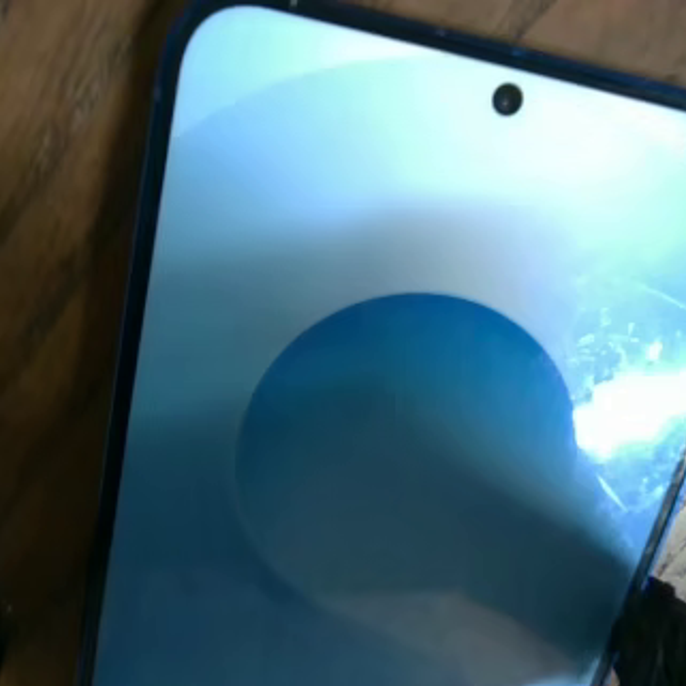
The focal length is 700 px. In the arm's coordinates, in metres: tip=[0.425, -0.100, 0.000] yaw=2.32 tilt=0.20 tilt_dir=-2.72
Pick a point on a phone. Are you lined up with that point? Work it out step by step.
Phone: at (462, 223)
Going straight down, the gripper lands at: (299, 617)
Offset right in the picture ≈ 0.021 m
Offset up in the picture ≈ 0.055 m
Picture right, in the arm's axes = (cos(yaw), sin(yaw)) = (cos(2.32), sin(2.32)) = (-0.681, 0.732)
Picture up, in the arm's axes = (-sin(yaw), cos(yaw)) = (-0.732, -0.681)
Move = offset right * picture right + offset up * picture up = 0.021 * (-0.681, 0.732) + 0.055 * (-0.732, -0.681) = (-0.055, -0.022) m
New position = tip + move = (0.425, -0.100) + (-0.055, -0.022) = (0.370, -0.122) m
Distance to move = sqrt((-0.055)^2 + (-0.022)^2) = 0.059 m
Lined up (within 0.02 m)? 0.059 >= 0.02, so no
